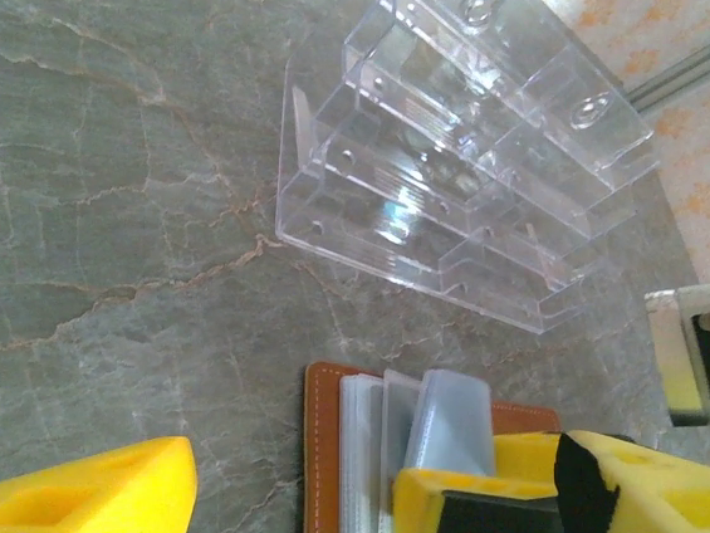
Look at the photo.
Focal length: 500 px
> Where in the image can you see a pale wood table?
I can't find the pale wood table in this picture.
